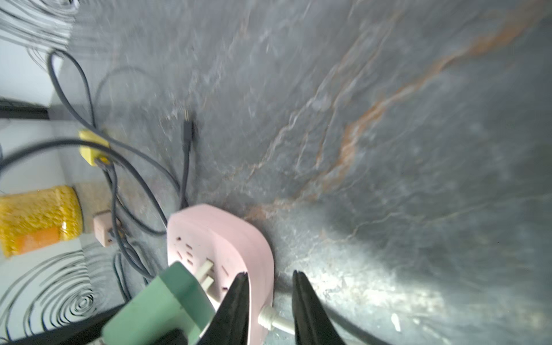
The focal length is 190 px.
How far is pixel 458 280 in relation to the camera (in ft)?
0.271

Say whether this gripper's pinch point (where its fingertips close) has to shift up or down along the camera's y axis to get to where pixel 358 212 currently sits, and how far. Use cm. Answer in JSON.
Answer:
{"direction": "up", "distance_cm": 3.1}

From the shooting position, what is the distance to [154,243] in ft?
0.849

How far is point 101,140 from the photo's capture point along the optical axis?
0.966ft

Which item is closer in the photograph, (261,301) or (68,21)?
(261,301)

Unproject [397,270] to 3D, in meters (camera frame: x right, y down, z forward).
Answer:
(0.063, 0.046, 0.096)

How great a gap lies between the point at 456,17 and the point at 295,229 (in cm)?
11.7

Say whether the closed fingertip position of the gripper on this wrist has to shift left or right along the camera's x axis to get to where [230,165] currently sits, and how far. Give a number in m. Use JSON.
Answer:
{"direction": "left", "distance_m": 0.033}

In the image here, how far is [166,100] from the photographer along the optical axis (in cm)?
19.2

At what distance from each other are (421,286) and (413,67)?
9.2cm

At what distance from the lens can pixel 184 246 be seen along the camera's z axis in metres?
0.151

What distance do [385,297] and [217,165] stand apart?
0.454 ft

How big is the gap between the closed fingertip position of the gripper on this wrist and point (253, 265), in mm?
28

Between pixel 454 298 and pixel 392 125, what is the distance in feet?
0.249

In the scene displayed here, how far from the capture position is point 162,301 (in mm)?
104

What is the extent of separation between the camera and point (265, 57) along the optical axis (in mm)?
121

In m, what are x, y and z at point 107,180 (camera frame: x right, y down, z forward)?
(-0.273, 0.014, 0.324)

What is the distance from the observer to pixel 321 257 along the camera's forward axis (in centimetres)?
11.8

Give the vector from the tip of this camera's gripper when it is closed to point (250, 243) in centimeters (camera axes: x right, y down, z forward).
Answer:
(-1.4, -0.6, 3.4)

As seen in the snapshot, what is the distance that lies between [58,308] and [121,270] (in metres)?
0.425

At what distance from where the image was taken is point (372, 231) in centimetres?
10.0

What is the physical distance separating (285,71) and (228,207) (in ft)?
0.344

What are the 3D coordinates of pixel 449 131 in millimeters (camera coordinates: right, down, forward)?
(72, -15, 78)

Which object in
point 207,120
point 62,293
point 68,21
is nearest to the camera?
point 207,120

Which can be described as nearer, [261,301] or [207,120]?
[261,301]

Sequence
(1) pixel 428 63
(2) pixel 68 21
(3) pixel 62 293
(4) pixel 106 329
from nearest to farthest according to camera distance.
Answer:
(1) pixel 428 63, (4) pixel 106 329, (2) pixel 68 21, (3) pixel 62 293
